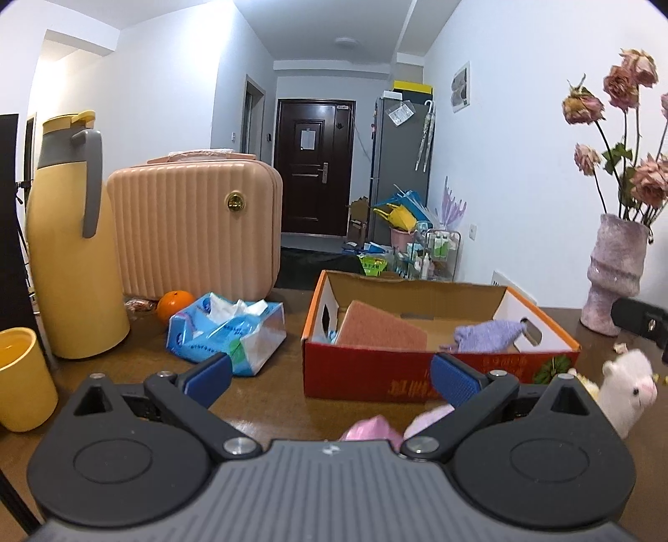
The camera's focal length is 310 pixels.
Question: what is distance of the surface at [309, 192] to the camera
I need it in centimetres.
Answer: Roughly 463.8 cm.

Question: what is distance of the surface at [500, 139] to the camera
I need it in centimetres.
Answer: Looks like 136.6 cm.

Question: What's the 3D distance the surface at [309, 192] to the surface at [360, 511] (centimetres)?
Answer: Close to 480.5 cm.

Question: Estimate the distance from the camera to the surface at [375, 367]. I need it in centimetres.
Answer: About 29.1 cm.

Question: How far off is the surface at [135, 84] from whoever took this picture (centimetres)?
Answer: It's about 213.3 cm away.

Question: Which has the larger distance to the camera, the surface at [354, 376] or the surface at [227, 510]?
Answer: It would be the surface at [354, 376].

Question: What's the distance from my viewpoint to the surface at [360, 511] (centimetres)?
Answer: Estimated at 4.1 cm.

